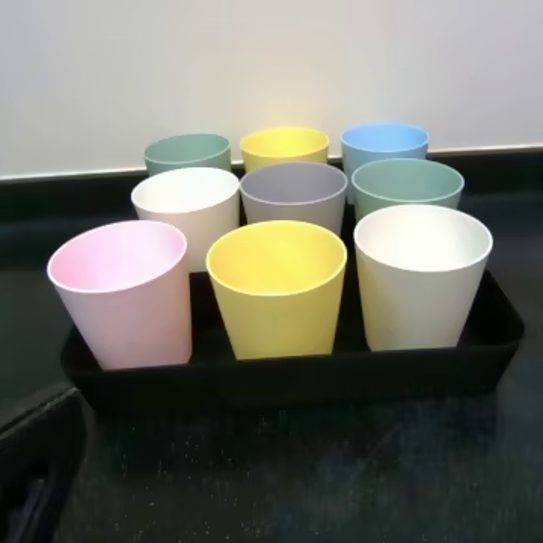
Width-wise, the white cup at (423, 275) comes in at 2.6 inches.
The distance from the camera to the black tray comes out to 10.7 inches.
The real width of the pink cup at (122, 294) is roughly 2.7 inches.
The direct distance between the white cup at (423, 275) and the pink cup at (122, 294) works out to 6.0 inches.
